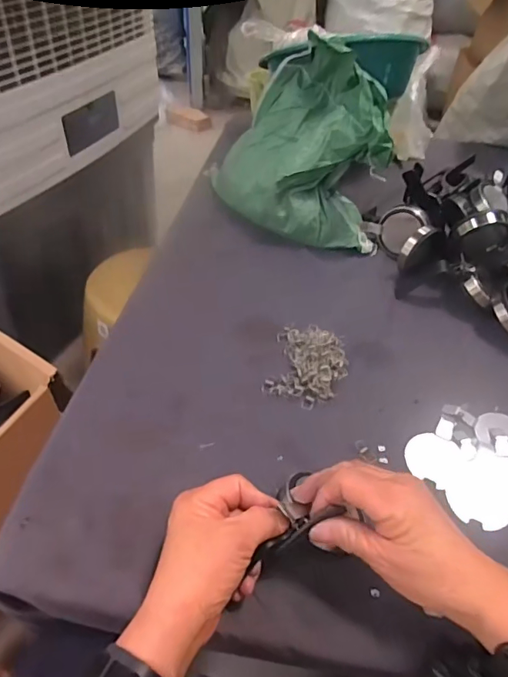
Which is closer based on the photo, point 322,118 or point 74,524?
point 74,524

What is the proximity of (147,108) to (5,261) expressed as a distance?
1.512 feet

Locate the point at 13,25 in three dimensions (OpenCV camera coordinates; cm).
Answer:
(-34.9, -45.4, 70.9)

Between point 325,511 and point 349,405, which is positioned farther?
point 349,405

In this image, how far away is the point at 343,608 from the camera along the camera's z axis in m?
0.366

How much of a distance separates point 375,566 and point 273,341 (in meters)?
0.283

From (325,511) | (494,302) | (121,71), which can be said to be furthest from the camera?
(121,71)

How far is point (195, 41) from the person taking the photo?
2.030 metres

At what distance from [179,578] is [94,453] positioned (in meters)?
0.178

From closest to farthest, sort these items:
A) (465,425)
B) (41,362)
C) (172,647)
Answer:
(172,647)
(465,425)
(41,362)

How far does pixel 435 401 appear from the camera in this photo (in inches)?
20.00

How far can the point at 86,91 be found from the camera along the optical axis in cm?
88.3

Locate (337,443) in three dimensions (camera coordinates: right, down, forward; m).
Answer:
(0.079, 0.099, 0.461)

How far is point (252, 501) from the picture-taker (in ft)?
1.166

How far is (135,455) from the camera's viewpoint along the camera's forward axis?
0.440 m

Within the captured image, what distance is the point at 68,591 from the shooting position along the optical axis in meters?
0.359

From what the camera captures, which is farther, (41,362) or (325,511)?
(41,362)

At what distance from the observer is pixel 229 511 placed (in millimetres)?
352

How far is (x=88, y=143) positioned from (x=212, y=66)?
1.576m

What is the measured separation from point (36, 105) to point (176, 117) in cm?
154.0

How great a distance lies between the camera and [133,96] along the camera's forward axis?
1.001m

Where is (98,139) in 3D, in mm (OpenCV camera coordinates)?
(-299, -384, 943)

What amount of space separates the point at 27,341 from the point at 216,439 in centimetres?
69.8
